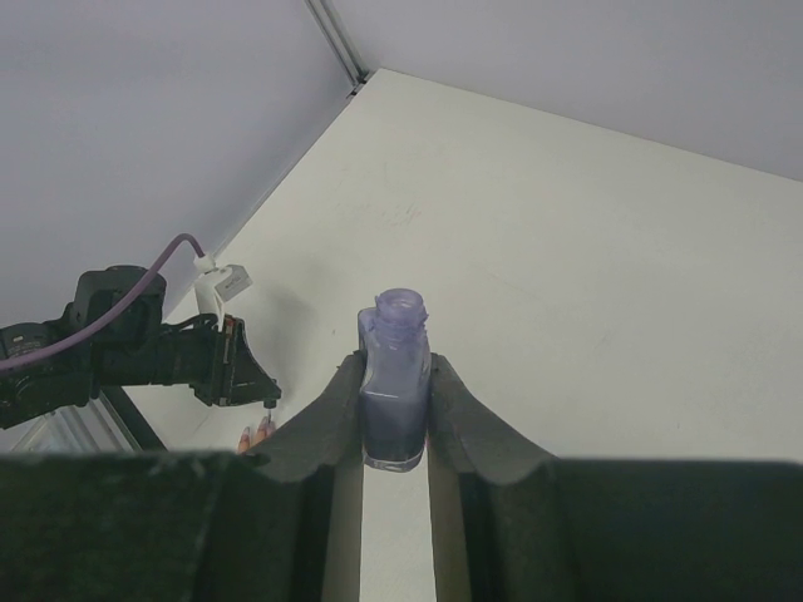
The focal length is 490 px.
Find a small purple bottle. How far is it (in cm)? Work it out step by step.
Pixel: (394, 345)
Opposite edges: (392, 290), (398, 470)
Size in pixels = √((398 − 392)² + (470 − 290)²) = 180 px
True size ≈ 4.7 cm
Distance = focal length × true size ÷ size in pixels = 490 × 4.7 ÷ 180 = 12.8 cm
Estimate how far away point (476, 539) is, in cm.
5.6
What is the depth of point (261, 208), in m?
0.834
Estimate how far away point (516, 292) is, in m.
0.593
